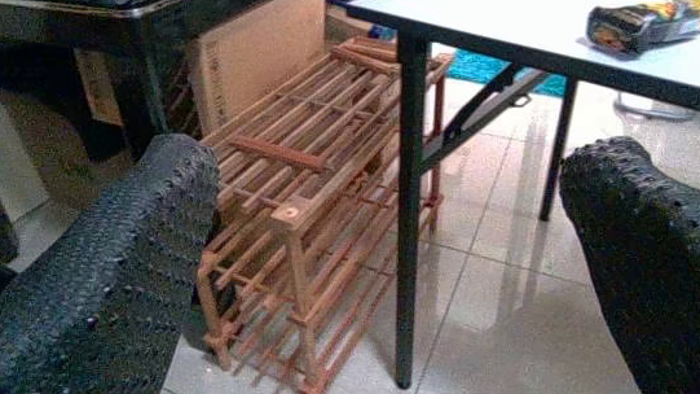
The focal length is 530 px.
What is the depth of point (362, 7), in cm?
58.7
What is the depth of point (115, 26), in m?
0.675
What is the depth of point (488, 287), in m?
1.117
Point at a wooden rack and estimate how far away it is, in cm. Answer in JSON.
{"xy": [329, 125], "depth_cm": 87.5}
